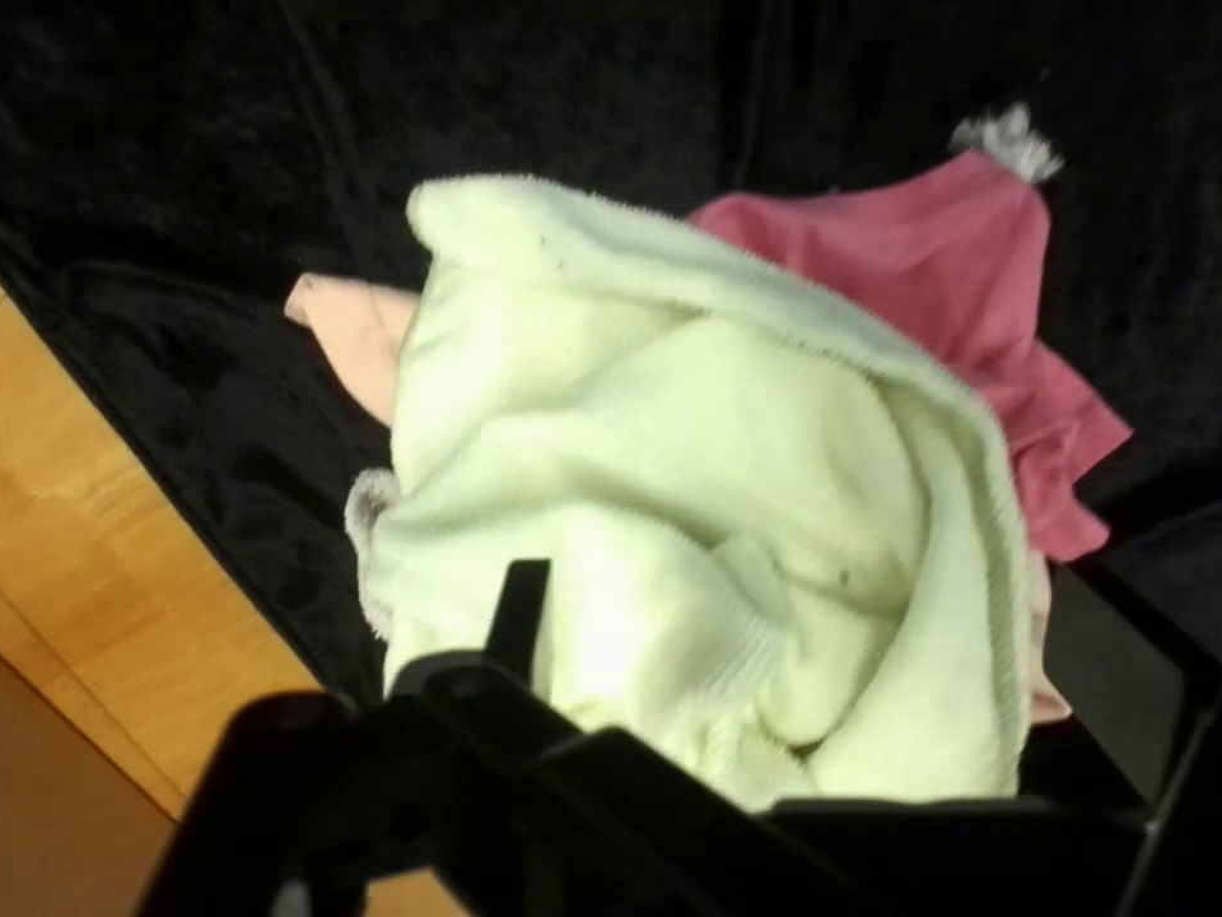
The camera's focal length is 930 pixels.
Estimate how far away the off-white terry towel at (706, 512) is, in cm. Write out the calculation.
Physical span: about 19.6 cm
Edge pixels: (393, 419), (1026, 607)
Apparent span = sqrt((1026 - 393)^2 + (607 - 419)^2) = 660 px
Depth = focal length * physical span / apparent span = 930 * 19.6 / 660 = 27.6 cm
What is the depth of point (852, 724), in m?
0.254
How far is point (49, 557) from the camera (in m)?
0.442
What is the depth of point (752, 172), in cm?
32.6
